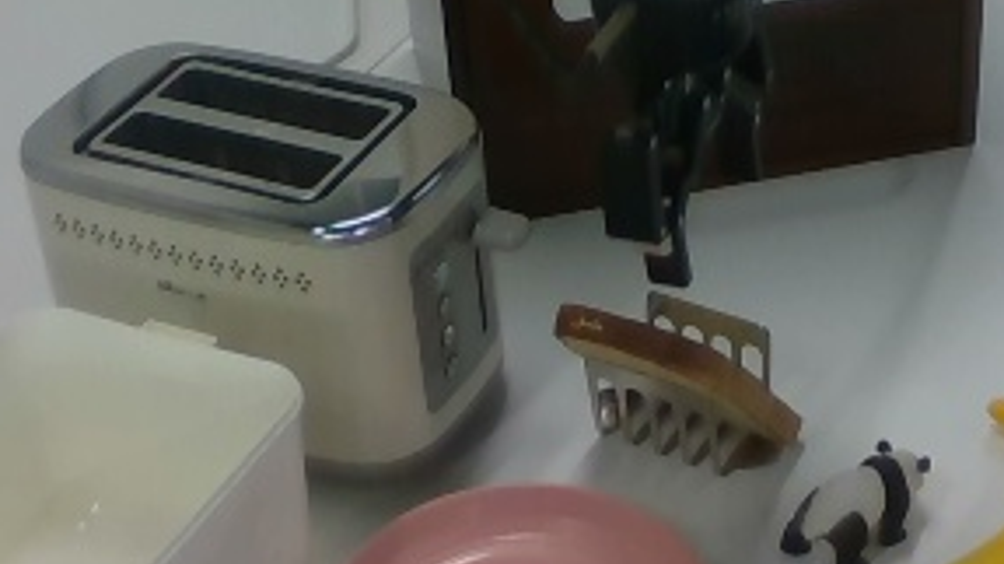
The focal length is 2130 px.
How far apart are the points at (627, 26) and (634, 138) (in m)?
0.051
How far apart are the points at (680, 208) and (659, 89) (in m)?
0.063
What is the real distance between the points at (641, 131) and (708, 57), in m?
0.046
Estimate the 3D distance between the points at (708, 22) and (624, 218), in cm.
10.3
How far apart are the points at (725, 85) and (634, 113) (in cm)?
5.9
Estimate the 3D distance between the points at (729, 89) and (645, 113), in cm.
6.1
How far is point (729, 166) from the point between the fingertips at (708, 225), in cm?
4.4
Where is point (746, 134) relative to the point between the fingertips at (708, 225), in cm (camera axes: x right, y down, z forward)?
2.1, -4.6, 1.0
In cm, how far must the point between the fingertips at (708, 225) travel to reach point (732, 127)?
5.3
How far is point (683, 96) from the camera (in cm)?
100.5
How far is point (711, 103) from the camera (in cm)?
101.3
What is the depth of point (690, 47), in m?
0.976
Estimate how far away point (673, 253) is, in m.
1.029
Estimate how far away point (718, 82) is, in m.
1.030
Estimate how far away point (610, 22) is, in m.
0.985
